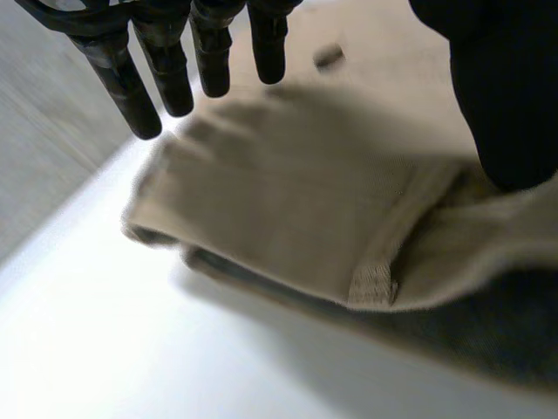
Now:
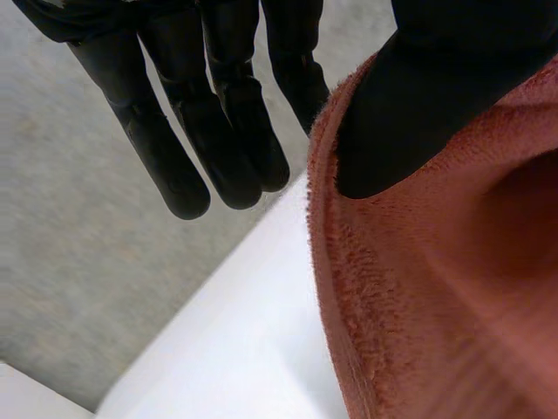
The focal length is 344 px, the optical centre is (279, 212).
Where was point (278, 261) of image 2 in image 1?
[34, 271]
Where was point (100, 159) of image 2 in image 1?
out of view
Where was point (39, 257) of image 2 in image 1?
out of view
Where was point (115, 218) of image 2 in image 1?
out of view
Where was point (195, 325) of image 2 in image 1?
out of view
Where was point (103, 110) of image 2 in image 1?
out of view
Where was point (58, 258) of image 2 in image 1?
out of view
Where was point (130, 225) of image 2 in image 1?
out of view
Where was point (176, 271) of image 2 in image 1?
out of view
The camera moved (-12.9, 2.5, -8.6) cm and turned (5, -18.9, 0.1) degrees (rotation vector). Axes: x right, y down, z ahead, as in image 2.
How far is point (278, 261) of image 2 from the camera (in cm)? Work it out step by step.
Same point in image 1: (34, 271)
Lens distortion: small
With the camera's turn undone = (34, 271) rotated by (-5, 18.9, -0.1) degrees = (174, 291)
Shift in x = 174 - 278 = -104 px
Pixels from centre = 174 - 279 = -105 px
Depth = (focal length * move right - pixels from centre * move ahead) / shift = (344 * (-12.9) - (-105) * (-8.6)) / (-104) = (-4437.6 - 903) / (-104) = -5340.6 / (-104) = 51.4 cm
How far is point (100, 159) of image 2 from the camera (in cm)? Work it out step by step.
Same point in image 1: out of view, so can't triangulate
Depth by eye: about 60.3 cm
